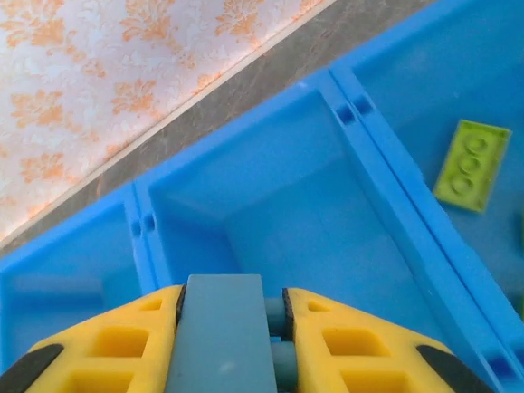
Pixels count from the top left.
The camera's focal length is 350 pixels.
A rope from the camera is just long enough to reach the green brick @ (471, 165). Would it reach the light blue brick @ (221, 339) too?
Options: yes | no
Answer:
yes
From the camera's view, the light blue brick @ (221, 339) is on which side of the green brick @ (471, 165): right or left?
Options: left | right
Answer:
left
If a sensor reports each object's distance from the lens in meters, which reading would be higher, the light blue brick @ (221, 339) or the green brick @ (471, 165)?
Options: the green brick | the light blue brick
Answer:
the green brick
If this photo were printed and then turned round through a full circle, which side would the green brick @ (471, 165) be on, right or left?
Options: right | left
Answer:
right
